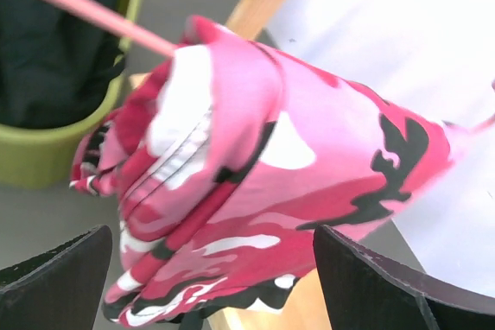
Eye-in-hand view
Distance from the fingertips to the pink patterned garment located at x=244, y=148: 0.04 m.
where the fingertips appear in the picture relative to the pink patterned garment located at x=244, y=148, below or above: Below.
